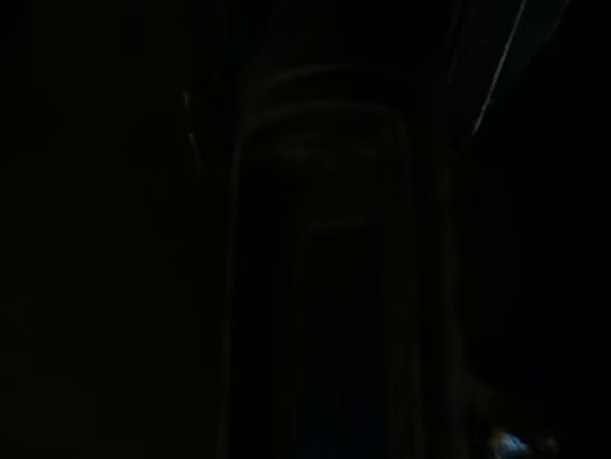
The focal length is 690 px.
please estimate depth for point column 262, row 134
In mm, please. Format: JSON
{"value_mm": 65}

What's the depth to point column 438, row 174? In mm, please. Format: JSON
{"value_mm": 65}

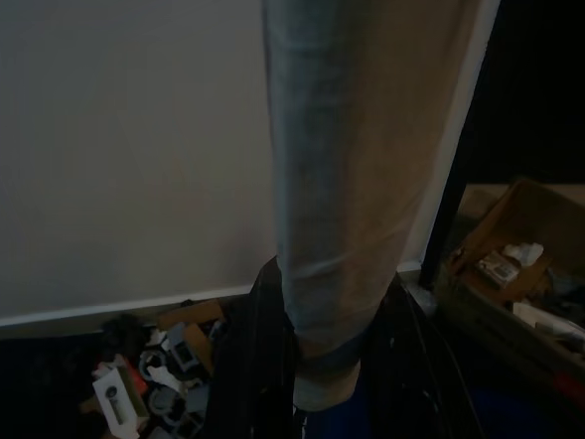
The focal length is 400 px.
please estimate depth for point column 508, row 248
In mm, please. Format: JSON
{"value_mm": 747}

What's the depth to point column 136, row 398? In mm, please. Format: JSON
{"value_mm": 648}

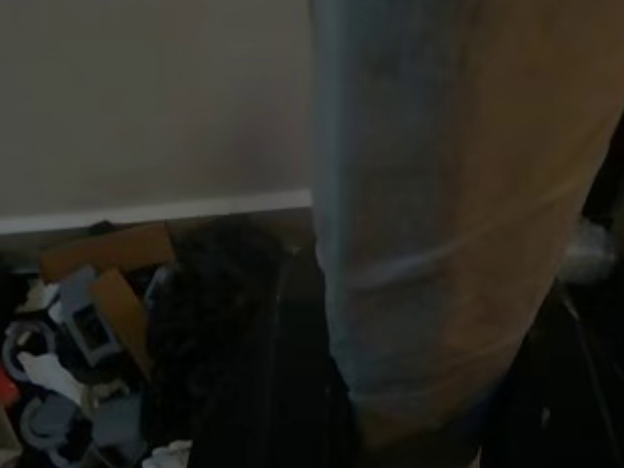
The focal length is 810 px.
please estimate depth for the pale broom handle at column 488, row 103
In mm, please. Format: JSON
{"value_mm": 55}

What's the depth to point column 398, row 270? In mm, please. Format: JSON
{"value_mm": 61}

